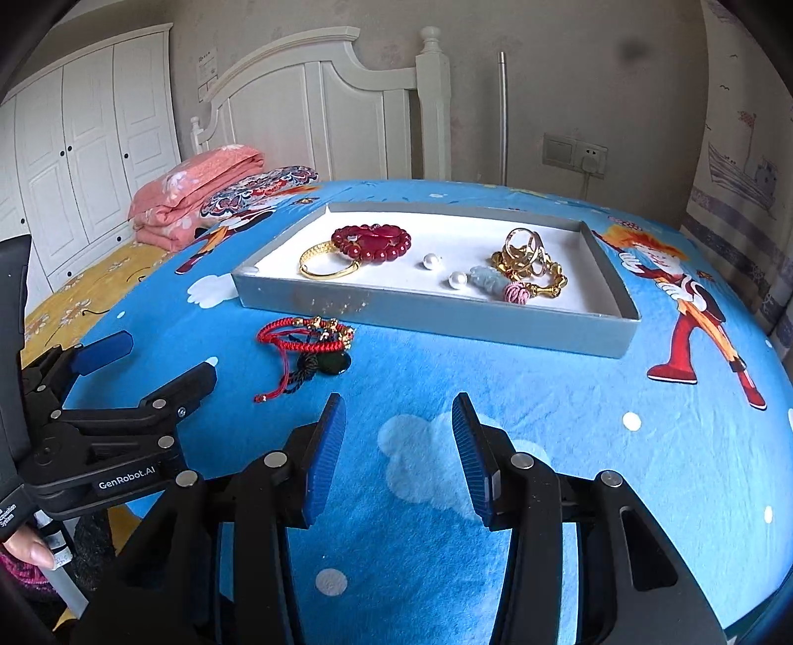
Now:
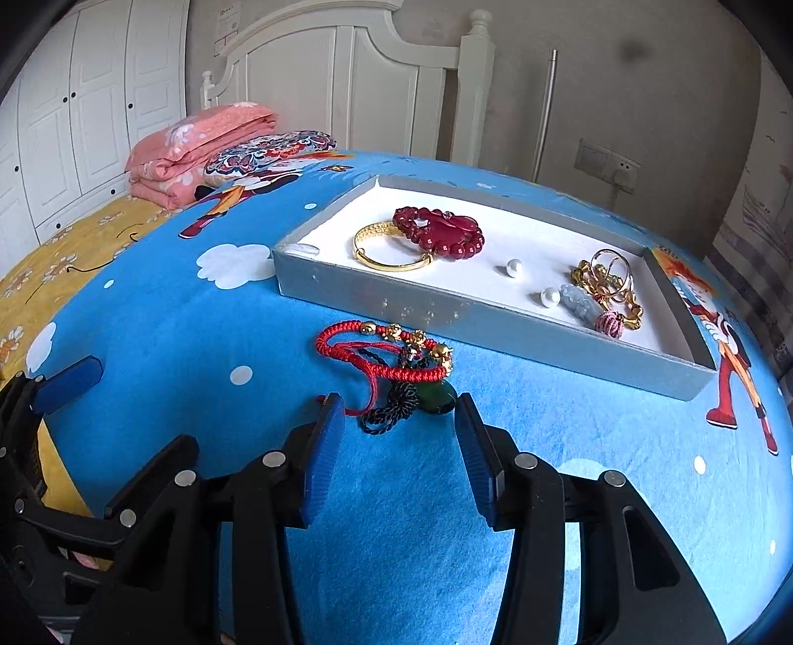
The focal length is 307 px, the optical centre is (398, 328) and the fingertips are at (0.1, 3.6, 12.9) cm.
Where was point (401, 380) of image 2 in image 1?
[304, 351]
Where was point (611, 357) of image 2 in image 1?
[516, 322]
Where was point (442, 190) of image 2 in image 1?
[384, 206]
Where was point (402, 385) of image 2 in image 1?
[305, 354]
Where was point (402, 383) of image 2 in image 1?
[305, 353]
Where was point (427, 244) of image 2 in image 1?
[354, 254]
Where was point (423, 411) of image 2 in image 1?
[323, 373]
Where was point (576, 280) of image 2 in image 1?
[494, 262]
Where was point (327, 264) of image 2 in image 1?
[267, 278]
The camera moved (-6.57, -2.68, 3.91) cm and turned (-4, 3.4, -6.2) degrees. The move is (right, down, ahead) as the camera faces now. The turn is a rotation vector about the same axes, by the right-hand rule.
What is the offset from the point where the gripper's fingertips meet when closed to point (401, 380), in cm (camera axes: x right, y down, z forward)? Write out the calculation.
In image 1: (304, 351)
Lens distortion: small
Corrected for the turn = (304, 351) rotated by (4, -3.4, 6.2) degrees = (283, 318)
Shift in x = 283 - 401 = -118 px
Pixels from centre = 283 - 398 = -115 px
Depth = (focal length * move right - pixels from centre * move ahead) / shift = (307 * (-6.57) - (-115) * 3.91) / (-118) = (-2016.99 - (-449.65)) / (-118) = -1567.34 / (-118) = 13.3 cm
Right of the camera = (x - centre x) * depth / focal length = (401 - 398) * 13.3 / 307 = 0.1 cm
Down from the camera = (y - centre y) * depth / focal length = (380 - 328) * 13.3 / 307 = 2.3 cm
From the fingertips = (right, down, depth) - fingertips = (0.1, 2.3, 13.3) - (0.1, 3.6, 12.9) = (0.0, -1.3, 0.4) cm
Would closing now pinch that exact spot? maybe
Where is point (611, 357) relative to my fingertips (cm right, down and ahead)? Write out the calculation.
In image 1: (516, 322)
Lens distortion: too large to triangulate
Estimated depth ~ 13.5 cm
Right of the camera ~ 11.4 cm
Down from the camera ~ 1.6 cm
From the fingertips = (right, down, depth) - fingertips = (11.4, 1.6, 13.5) - (0.1, 3.6, 12.9) = (11.3, -2.0, 0.6) cm
Would closing now pinch that exact spot? no
